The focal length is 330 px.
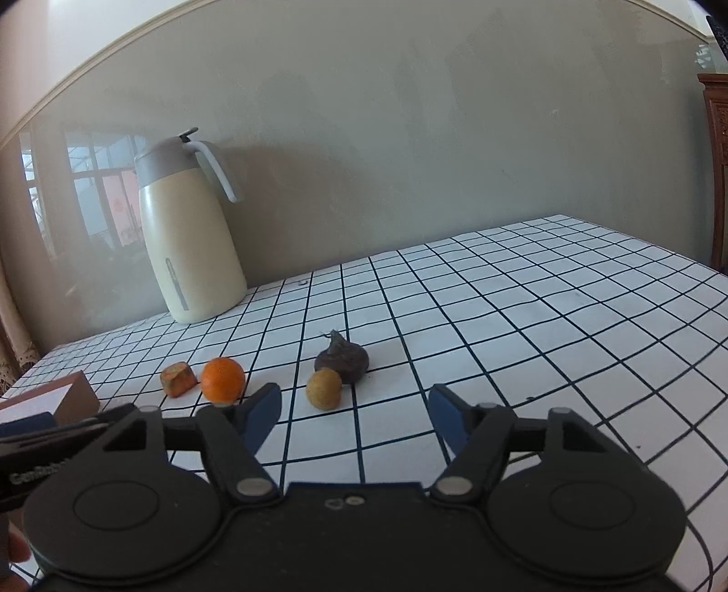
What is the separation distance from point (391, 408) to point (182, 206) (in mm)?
374

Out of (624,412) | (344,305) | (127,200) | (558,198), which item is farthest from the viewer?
(558,198)

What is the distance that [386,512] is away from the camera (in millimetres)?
51

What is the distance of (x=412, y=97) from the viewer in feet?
1.513

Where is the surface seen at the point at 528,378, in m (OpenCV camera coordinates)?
(0.111, 0.045, 0.197)

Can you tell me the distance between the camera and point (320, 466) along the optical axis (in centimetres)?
17.7

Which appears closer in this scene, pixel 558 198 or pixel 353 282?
pixel 353 282

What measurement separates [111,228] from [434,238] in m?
0.589

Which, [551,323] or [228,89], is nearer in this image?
[551,323]

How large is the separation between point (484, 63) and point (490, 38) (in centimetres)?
6.1

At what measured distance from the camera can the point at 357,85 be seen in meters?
0.450

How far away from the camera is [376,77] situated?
1.465 feet

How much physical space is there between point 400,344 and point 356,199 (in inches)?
12.36

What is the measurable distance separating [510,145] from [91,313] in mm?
874

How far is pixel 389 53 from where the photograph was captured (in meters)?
0.431

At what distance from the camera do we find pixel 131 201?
1.595 feet

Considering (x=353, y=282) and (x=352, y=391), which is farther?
(x=353, y=282)

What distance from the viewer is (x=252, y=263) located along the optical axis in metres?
0.543

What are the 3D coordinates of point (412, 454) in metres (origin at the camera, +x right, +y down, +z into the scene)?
(0.030, 0.079, 0.171)

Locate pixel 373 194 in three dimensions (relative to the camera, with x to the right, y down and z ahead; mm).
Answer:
(26, -180, 517)

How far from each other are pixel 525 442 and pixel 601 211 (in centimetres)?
67.9

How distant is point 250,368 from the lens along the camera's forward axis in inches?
11.81

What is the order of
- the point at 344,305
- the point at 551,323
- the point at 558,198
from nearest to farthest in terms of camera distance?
the point at 551,323, the point at 344,305, the point at 558,198
